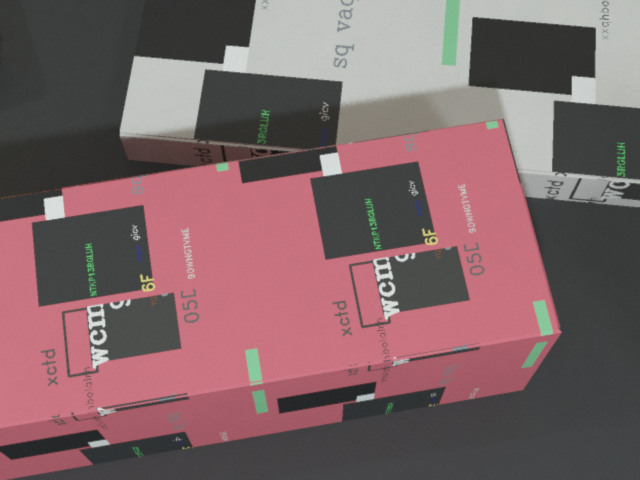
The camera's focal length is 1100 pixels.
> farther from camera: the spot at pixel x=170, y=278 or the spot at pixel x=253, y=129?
the spot at pixel x=253, y=129
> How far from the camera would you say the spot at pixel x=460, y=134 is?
approx. 35.4 cm
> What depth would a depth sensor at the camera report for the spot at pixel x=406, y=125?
approx. 41.0 cm
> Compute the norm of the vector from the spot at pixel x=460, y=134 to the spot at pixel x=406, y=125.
approx. 5.8 cm
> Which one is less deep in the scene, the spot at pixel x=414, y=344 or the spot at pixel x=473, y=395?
the spot at pixel x=414, y=344
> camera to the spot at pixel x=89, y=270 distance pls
approx. 33.6 cm
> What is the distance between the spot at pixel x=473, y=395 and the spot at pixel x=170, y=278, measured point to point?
approx. 12.0 cm
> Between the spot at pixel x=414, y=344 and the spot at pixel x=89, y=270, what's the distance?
approx. 10.1 cm
